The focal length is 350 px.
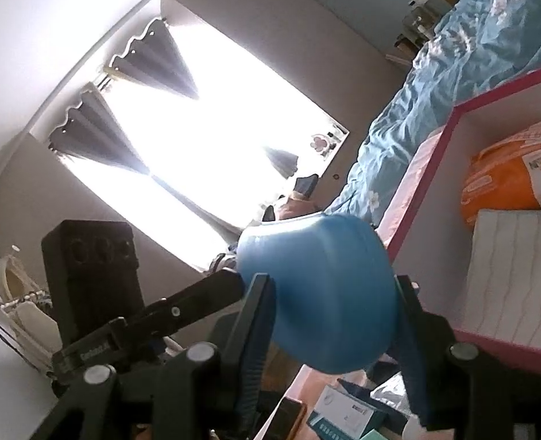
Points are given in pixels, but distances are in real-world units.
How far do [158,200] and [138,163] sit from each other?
30.6 cm

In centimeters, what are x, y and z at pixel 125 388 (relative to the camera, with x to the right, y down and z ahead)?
(-3.6, 4.0, 7.2)

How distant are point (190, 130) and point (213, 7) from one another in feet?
3.206

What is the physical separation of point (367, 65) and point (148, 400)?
2929 millimetres

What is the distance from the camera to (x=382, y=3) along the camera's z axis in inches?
85.20

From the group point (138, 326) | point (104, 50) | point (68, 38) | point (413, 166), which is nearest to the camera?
point (138, 326)

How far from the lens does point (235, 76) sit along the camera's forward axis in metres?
2.613

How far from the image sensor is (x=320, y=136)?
2640 millimetres

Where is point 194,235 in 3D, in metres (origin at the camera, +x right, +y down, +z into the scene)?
(-0.544, 0.115, 2.482)

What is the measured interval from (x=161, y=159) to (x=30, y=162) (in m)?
1.003

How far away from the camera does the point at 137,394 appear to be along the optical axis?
0.069 m

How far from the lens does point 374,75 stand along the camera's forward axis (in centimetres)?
258.2

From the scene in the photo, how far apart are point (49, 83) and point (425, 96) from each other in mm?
2322

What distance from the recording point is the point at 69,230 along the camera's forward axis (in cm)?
22.1

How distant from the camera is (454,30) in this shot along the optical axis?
120.5 cm

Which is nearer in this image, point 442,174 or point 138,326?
point 138,326

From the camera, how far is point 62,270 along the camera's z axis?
0.676 ft

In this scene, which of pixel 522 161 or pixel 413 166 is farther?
pixel 413 166

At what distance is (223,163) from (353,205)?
164.5 centimetres

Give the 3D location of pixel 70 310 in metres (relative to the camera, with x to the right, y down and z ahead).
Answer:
(-0.133, 0.060, 0.201)

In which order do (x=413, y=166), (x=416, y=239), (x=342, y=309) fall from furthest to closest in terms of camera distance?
(x=413, y=166), (x=416, y=239), (x=342, y=309)

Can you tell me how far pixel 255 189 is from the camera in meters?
2.628

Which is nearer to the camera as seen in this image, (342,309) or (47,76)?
(342,309)
